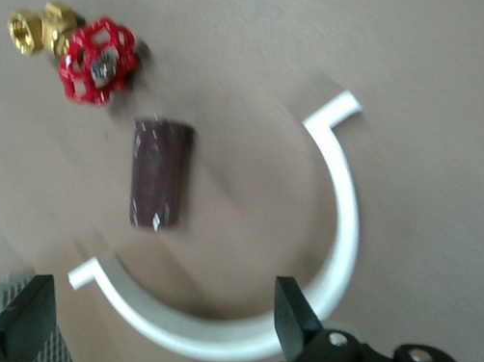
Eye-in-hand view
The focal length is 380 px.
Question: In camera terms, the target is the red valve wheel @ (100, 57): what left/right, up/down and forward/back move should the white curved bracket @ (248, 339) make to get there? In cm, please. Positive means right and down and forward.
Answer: -8.1, -15.6, -0.6

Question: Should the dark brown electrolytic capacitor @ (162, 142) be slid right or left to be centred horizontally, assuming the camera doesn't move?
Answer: right

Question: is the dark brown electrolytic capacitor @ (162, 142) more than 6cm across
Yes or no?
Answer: no

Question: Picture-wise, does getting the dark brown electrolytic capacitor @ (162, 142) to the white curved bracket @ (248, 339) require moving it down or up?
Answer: down

